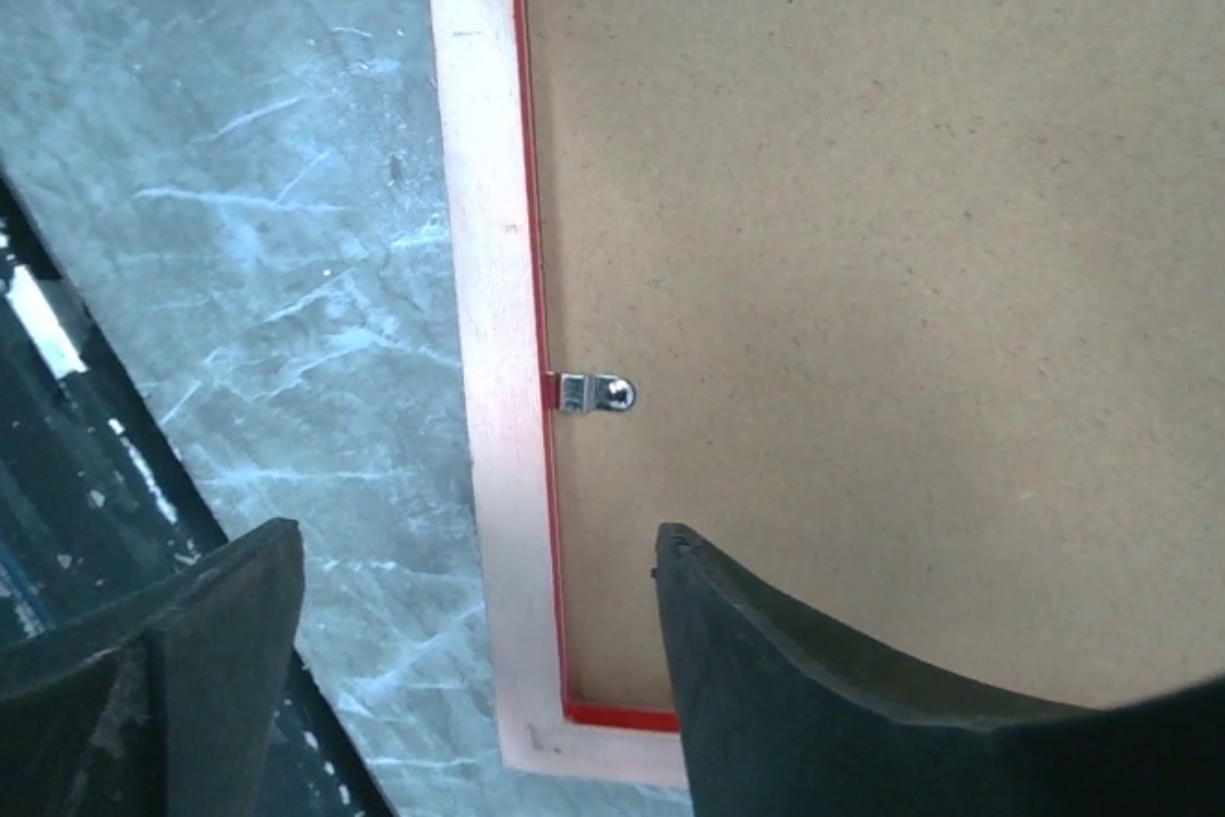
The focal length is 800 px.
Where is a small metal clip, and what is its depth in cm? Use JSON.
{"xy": [597, 392], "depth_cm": 17.1}
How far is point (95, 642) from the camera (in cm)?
8.8
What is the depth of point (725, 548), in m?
0.173
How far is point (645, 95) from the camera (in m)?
0.154
